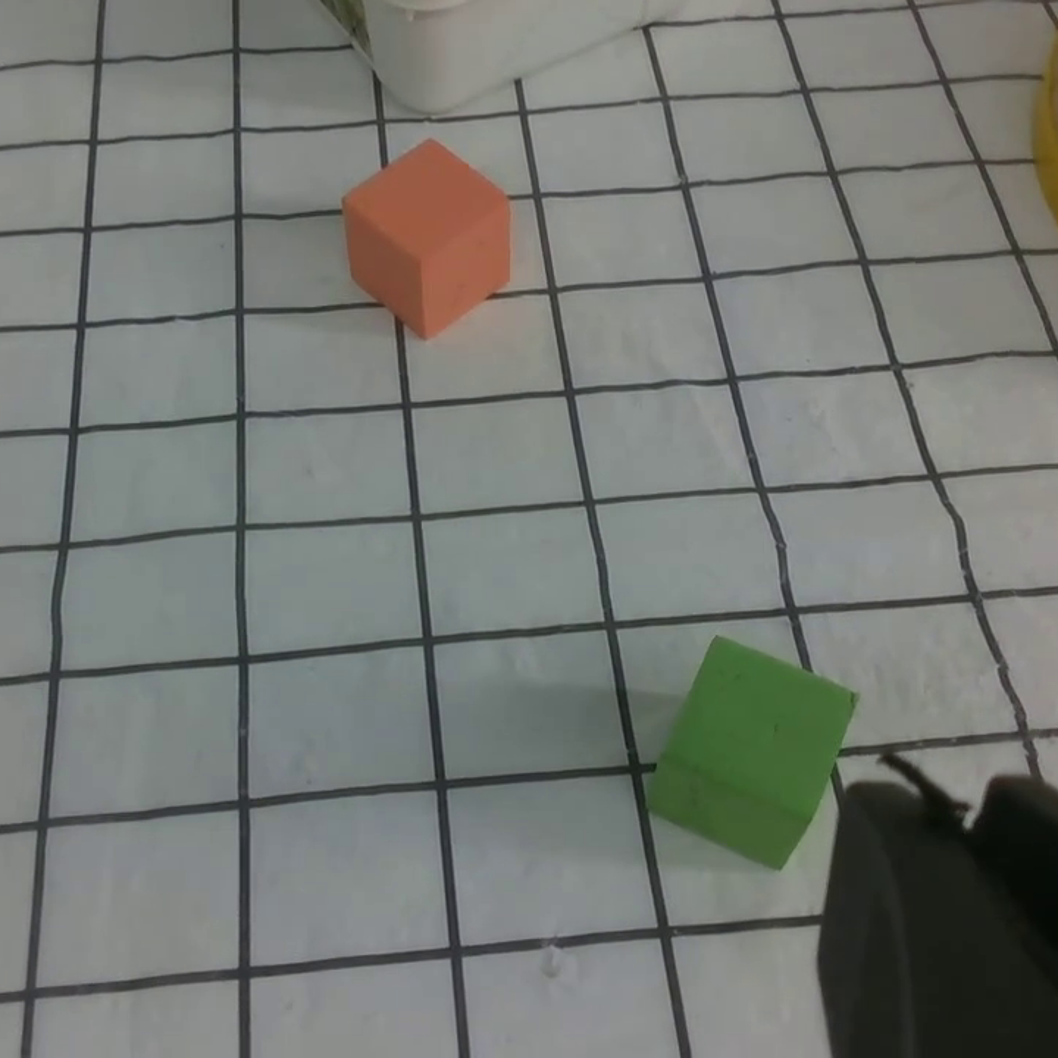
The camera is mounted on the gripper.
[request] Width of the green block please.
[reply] 1.4 inches
